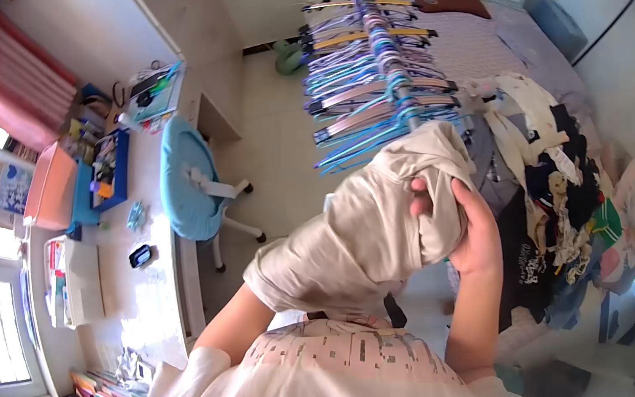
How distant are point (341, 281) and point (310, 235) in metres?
0.070

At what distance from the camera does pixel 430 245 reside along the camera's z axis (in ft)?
0.874

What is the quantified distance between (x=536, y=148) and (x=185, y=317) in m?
1.287

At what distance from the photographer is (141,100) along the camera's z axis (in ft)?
2.680

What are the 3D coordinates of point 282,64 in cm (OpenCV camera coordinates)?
(-22.7, -84.8, 147.6)

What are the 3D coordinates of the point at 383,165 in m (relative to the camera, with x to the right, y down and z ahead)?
(0.074, -0.038, 0.287)

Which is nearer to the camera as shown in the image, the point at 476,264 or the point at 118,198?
the point at 476,264

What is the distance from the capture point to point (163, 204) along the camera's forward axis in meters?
0.625

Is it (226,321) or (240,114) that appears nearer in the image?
(226,321)

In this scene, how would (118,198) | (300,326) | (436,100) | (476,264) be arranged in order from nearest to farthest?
(476,264) < (300,326) < (436,100) < (118,198)

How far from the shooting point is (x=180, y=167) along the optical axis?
68.4 centimetres

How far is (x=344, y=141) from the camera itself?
23.97 inches

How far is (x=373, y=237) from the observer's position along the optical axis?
11.16 inches

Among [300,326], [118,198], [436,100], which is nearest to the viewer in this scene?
[300,326]

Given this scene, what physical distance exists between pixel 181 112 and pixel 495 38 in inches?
60.20

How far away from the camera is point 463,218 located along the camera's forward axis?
258 millimetres

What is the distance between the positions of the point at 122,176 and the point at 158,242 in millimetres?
318

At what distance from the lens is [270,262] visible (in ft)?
0.998

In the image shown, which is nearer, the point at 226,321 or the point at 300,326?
the point at 226,321

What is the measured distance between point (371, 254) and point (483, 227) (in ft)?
0.424

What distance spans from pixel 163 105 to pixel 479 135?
3.803 feet

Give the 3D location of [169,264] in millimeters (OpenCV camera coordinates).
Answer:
(-465, 202, 698)

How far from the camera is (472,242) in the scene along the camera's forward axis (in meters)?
0.245
